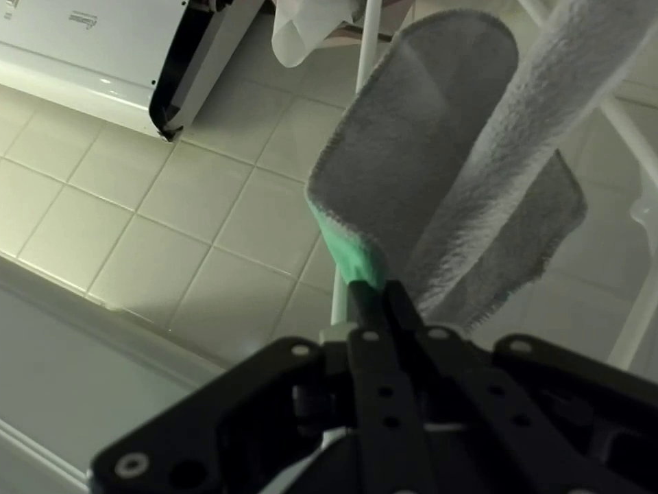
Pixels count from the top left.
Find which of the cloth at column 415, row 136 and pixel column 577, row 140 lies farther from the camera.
pixel column 577, row 140
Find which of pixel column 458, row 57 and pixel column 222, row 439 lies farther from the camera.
pixel column 458, row 57
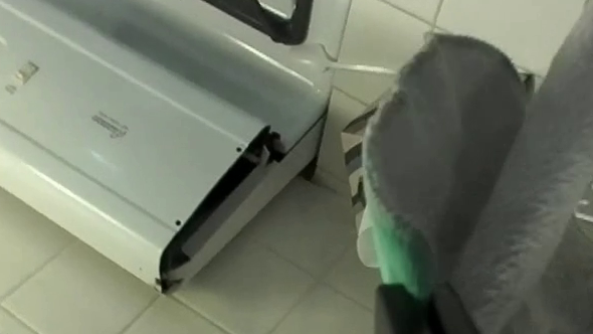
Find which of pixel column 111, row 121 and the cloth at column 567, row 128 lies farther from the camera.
pixel column 111, row 121
